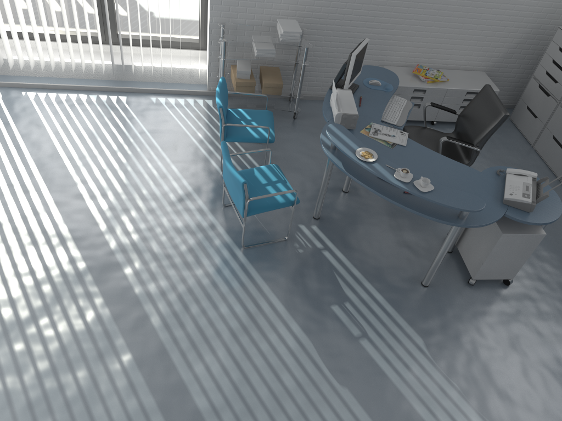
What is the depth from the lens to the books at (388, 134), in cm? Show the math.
Edge pixels: (370, 129), (407, 139)
Real span parallel to the image plane ≈ 30.6 cm
Span in pixels = √((407 - 370)² + (139 - 129)²) = 38 px
Focal length ≈ 490 px
Distance = focal length · real span / span in pixels = 490 · 30.6 / 38 = 394.6 cm
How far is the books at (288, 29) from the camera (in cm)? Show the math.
Edge pixels: (276, 28), (301, 30)
Real span parallel to the image plane ≈ 24.4 cm
Span in pixels = √((301 - 276)² + (30 - 28)²) = 25 px
Distance = focal length · real span / span in pixels = 490 · 24.4 / 25 = 478.2 cm
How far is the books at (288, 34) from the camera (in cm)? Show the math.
Edge pixels: (277, 30), (302, 34)
Real span parallel to the image plane ≈ 24.5 cm
Span in pixels = √((302 - 277)² + (34 - 30)²) = 25 px
Distance = focal length · real span / span in pixels = 490 · 24.5 / 25 = 480.2 cm
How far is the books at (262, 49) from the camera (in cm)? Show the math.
Edge pixels: (252, 49), (275, 50)
Real span parallel to the image plane ≈ 22.8 cm
Span in pixels = √((275 - 252)² + (50 - 49)²) = 23 px
Distance = focal length · real span / span in pixels = 490 · 22.8 / 23 = 485.7 cm
